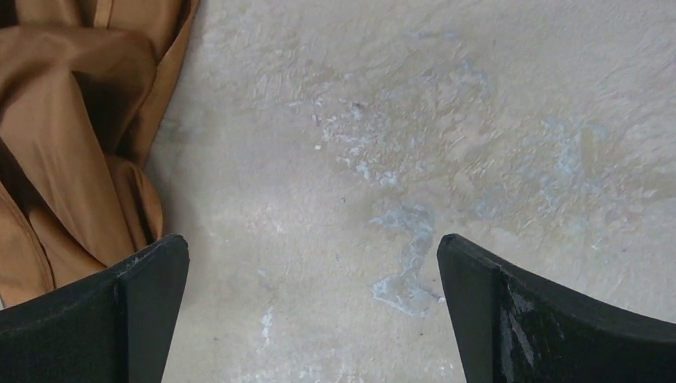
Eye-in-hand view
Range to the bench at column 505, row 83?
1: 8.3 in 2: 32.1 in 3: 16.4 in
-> 1
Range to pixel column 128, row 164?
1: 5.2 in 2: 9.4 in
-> 2
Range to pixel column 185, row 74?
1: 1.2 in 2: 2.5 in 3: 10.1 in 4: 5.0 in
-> 3
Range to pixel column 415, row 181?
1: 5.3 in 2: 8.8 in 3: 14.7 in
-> 2
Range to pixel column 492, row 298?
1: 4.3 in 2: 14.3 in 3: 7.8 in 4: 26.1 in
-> 1
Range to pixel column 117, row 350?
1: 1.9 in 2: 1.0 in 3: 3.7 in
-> 3
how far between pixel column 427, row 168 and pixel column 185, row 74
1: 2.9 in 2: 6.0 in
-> 2
